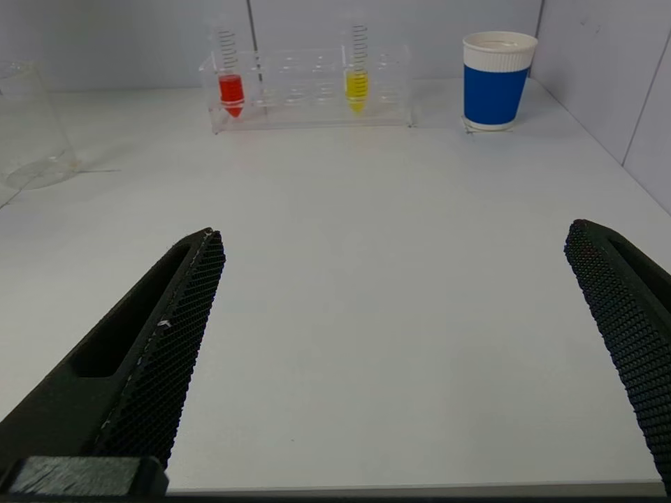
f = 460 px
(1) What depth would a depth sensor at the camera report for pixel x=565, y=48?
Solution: 545 mm
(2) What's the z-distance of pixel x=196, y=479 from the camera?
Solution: 218 mm
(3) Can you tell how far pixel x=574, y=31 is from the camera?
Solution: 523 mm
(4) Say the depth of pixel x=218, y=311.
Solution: 309 mm
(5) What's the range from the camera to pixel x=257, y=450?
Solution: 228 mm
